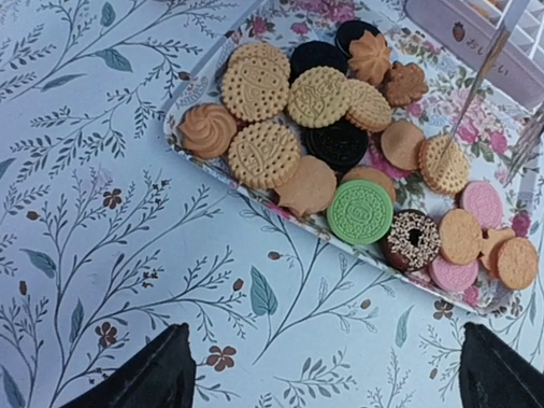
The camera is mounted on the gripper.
Q: How much jaw opening does the green cookie at (361, 210) require? Tell me briefly.
A: The physical width of the green cookie at (361, 210) comes out to 4.1 centimeters.
Q: Give me the range from the camera to the tray at (305, 10). Tell me briefly.
A: Seen from the camera, the tray at (305, 10) lies at a depth of 31.7 centimeters.
